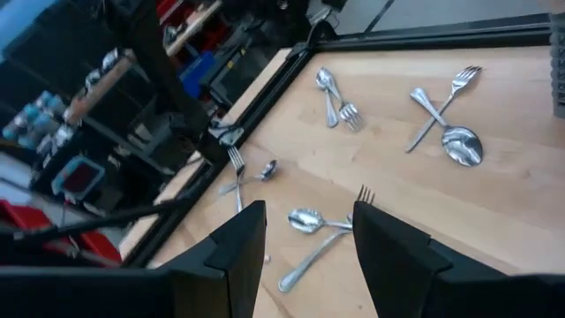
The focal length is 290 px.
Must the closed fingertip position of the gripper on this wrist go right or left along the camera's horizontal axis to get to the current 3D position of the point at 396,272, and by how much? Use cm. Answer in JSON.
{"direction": "right", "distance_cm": 1.8}

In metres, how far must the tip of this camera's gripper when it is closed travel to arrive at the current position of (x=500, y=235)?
0.287

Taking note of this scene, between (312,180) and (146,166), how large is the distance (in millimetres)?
2494

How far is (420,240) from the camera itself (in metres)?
0.073

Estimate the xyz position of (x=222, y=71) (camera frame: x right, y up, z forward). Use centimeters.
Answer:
(-49.4, 71.9, 231.1)

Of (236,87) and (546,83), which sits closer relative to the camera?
(546,83)

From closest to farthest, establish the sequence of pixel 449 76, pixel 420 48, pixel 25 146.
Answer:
pixel 449 76, pixel 420 48, pixel 25 146

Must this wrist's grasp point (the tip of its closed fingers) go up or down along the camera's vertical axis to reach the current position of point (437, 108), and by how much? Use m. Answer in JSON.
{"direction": "up", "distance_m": 0.097}

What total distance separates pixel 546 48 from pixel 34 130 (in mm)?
2763

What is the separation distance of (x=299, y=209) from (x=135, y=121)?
323.9 centimetres

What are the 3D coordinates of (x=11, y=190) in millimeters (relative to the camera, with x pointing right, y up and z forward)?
(-1474, -161, 1527)

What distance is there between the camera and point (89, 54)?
3.427m

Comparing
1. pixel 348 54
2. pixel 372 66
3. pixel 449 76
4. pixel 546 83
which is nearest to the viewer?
pixel 546 83

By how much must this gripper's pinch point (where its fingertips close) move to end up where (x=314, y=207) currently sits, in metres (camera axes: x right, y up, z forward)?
(0.039, -0.056, 0.348)

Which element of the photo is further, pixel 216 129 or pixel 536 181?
pixel 216 129

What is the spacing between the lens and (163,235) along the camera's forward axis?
2.115 feet

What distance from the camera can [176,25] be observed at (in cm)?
308.7

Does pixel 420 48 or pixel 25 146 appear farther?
pixel 25 146

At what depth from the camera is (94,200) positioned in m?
2.420

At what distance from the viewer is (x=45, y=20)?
316.3 cm

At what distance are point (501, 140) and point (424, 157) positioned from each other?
0.089m

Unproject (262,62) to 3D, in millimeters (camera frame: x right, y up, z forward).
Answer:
(-189, 882, 2557)

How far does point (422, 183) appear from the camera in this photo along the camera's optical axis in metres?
0.373

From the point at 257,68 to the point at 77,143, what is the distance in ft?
5.111

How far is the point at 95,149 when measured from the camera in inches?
91.60

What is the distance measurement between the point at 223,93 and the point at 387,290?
240.2 centimetres

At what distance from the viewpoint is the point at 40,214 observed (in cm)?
147.5
